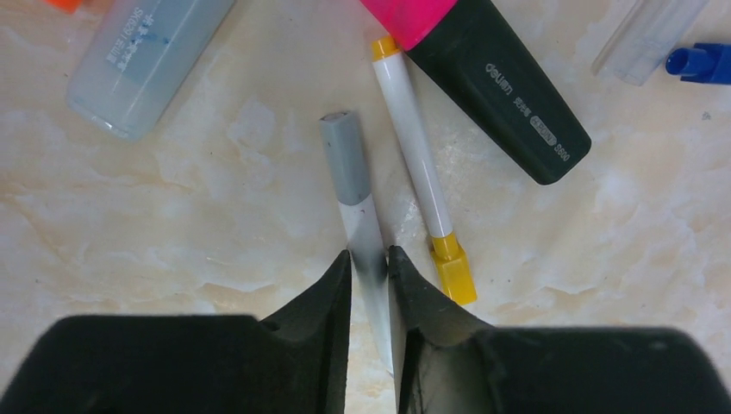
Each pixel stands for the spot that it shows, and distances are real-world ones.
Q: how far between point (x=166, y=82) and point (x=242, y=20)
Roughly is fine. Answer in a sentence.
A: They're about 3 cm apart.
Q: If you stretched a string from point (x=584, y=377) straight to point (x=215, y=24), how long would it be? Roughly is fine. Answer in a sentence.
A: I'd say 12 cm.
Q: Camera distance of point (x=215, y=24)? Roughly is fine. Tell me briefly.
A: Roughly 11 cm from the viewpoint.
